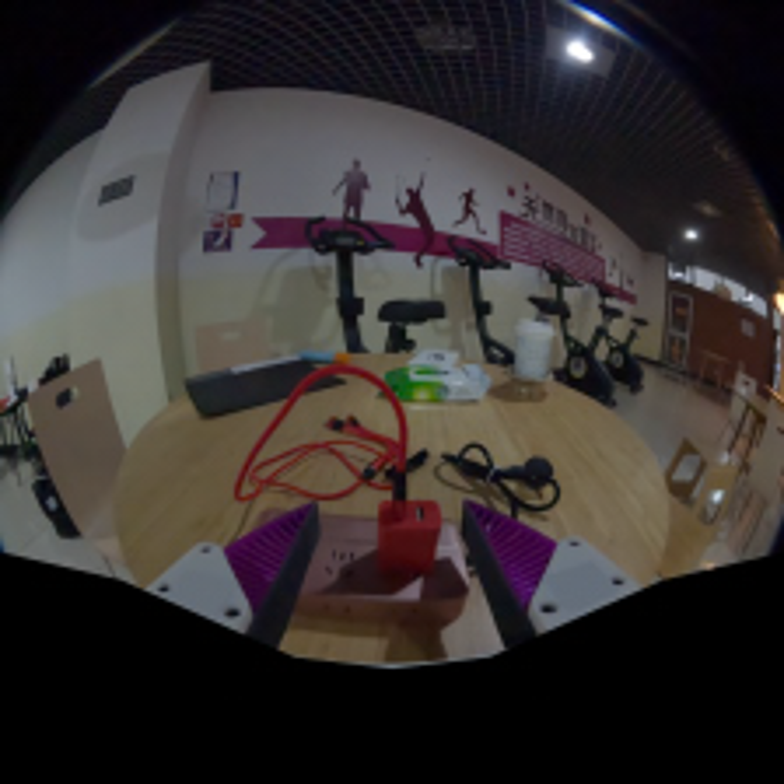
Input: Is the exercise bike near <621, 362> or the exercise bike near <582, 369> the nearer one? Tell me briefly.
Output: The exercise bike near <582, 369>.
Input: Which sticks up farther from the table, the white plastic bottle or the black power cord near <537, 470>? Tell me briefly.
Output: The white plastic bottle is taller.
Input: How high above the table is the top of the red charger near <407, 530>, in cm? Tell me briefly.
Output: It reaches 8.1 cm.
